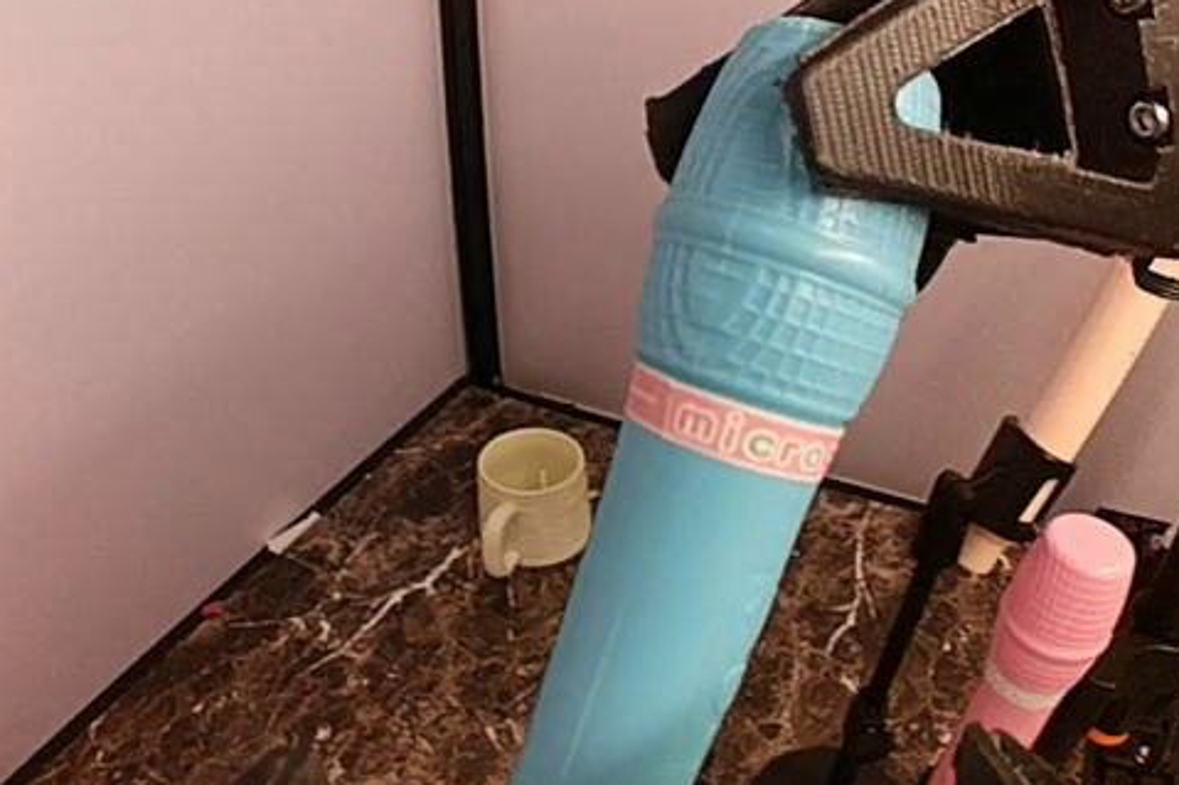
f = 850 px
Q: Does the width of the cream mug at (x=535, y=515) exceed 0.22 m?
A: No.
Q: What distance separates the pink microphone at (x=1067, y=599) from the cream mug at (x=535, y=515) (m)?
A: ~0.493 m.
